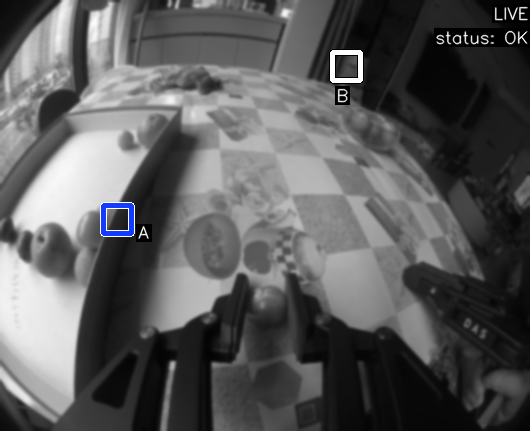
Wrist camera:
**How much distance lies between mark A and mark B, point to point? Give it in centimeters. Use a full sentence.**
The 3D distance between mark A and mark B comes to 189.2 centimeters.

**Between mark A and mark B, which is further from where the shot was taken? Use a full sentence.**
Checking mark B against mark A, the farther from the camera turns out to be mark B.

